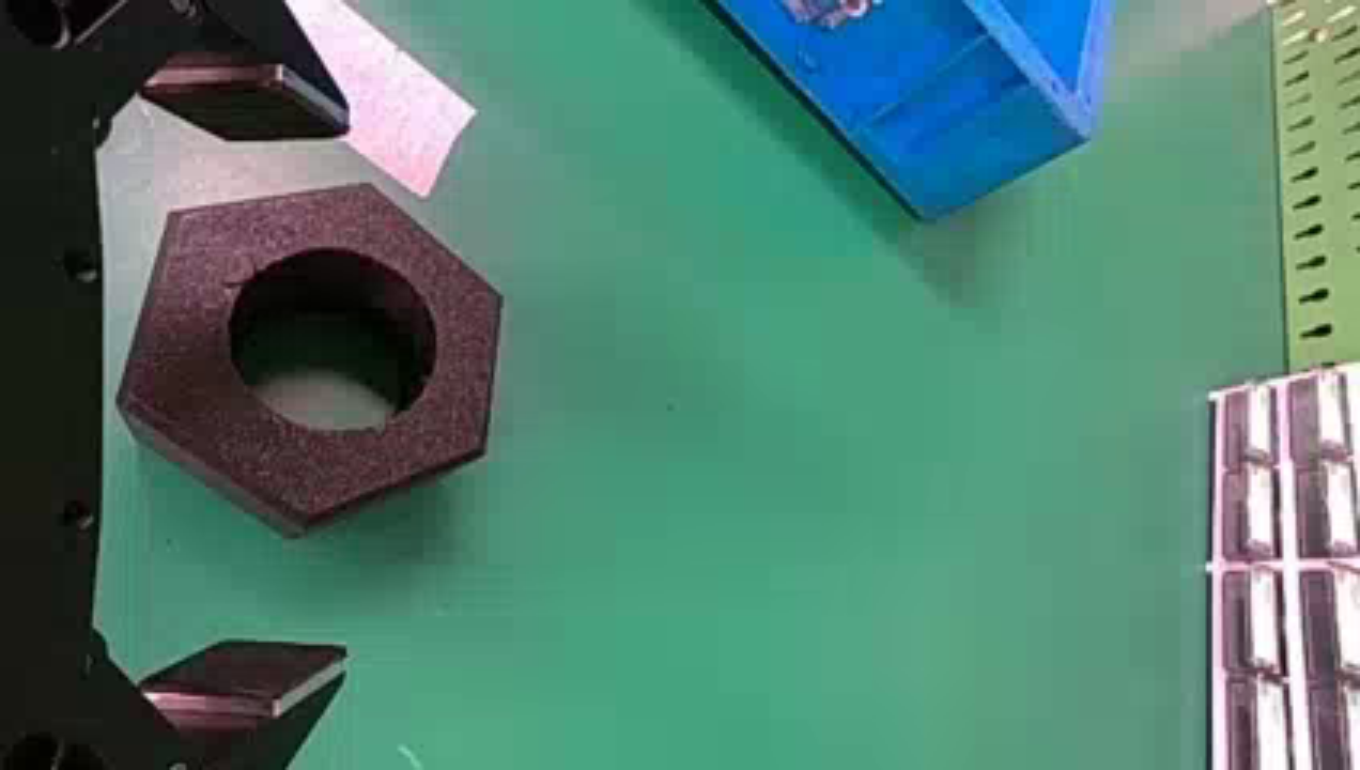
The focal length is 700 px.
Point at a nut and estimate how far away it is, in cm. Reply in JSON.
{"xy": [178, 303], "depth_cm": 16.3}
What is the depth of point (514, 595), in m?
0.242
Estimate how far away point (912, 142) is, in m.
0.377
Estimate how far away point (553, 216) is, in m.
0.288
